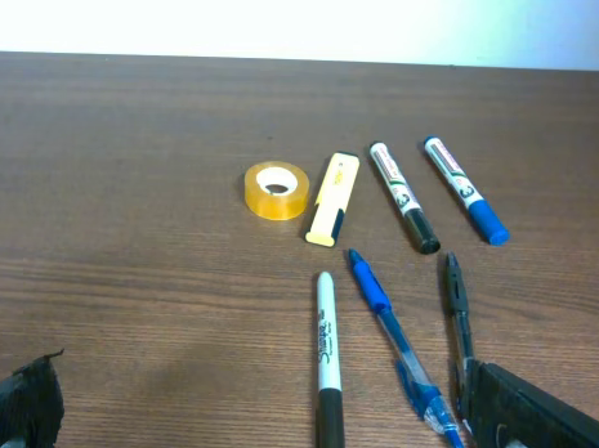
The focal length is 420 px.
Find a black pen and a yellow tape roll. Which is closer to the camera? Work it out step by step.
Black pen: at (455, 285), depth ~ 28.4 cm
Yellow tape roll: at (277, 184), depth ~ 35.8 cm
Depths: 28.4 < 35.8
Closer: black pen
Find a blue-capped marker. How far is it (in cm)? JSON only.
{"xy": [486, 220], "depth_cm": 32.8}
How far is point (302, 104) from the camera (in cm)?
48.1
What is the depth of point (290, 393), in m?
0.235
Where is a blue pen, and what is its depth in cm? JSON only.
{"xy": [427, 399], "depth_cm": 22.6}
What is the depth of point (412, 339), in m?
0.263
